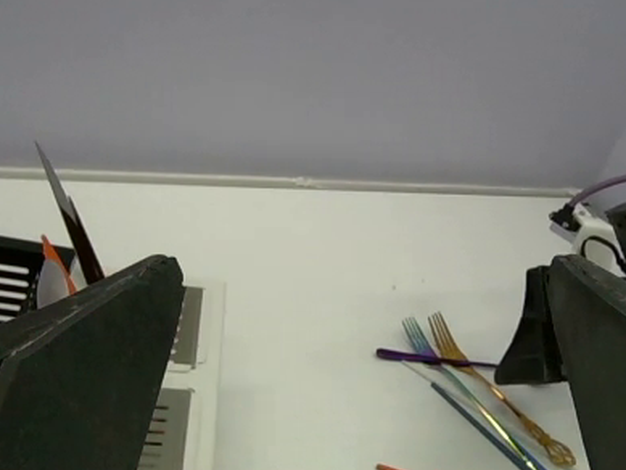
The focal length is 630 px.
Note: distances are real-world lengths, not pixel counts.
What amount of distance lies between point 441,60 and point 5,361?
80.9cm

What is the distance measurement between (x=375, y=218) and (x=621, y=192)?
1.615 feet

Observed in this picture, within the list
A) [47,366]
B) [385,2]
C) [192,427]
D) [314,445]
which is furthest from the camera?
[385,2]

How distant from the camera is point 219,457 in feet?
1.693

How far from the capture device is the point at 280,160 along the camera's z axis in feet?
2.866

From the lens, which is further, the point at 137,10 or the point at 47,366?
the point at 137,10

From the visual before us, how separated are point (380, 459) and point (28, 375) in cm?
49.6

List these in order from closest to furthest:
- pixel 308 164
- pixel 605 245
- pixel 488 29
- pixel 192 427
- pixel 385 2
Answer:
pixel 192 427 < pixel 605 245 < pixel 385 2 < pixel 488 29 < pixel 308 164

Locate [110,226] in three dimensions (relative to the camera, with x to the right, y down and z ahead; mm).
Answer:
(-214, -11, 701)

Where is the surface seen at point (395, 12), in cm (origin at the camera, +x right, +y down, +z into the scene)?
(10.2, -27.7, 76.1)

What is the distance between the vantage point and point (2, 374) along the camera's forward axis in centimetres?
8.7

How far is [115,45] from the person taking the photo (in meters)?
0.706

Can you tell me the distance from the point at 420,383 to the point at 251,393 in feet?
0.553

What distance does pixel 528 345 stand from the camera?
0.552m

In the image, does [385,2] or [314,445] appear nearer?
[314,445]

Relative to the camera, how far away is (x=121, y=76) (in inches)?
28.86

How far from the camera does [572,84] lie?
91.9 cm

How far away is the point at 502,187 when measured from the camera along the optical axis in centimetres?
101.8

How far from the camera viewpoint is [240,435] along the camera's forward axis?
0.536 m

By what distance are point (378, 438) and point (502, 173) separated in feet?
1.923

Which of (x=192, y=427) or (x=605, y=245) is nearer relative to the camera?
(x=192, y=427)

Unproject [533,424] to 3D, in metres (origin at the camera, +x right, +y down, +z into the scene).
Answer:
(0.219, 0.188, 0.614)

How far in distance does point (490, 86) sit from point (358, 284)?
0.373 meters
